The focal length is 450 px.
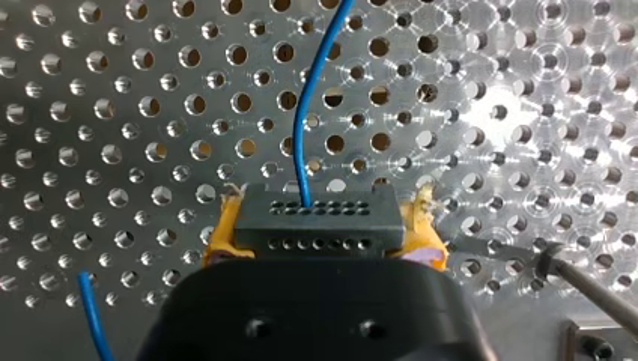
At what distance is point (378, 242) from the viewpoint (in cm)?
11.7

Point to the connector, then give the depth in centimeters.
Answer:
(313, 215), 12.0 centimeters

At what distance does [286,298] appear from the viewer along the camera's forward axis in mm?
79

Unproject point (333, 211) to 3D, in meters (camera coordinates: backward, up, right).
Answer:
(-0.123, -0.007, 0.004)

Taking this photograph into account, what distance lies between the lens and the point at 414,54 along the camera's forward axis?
0.191 meters

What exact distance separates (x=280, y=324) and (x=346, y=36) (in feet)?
0.475

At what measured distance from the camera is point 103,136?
202 mm

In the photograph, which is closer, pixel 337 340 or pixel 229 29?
pixel 337 340

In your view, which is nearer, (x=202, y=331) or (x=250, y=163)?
(x=202, y=331)

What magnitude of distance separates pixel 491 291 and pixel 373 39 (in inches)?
5.01

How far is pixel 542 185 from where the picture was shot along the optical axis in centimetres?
20.1

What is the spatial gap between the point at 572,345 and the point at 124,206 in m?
0.221

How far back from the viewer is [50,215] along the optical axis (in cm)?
21.0

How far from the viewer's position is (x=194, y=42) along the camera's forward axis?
192 millimetres

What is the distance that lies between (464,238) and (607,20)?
0.108 m

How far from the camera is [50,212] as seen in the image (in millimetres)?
210

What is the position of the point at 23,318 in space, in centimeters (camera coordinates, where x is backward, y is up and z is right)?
(-22.2, -6.5, -14.5)
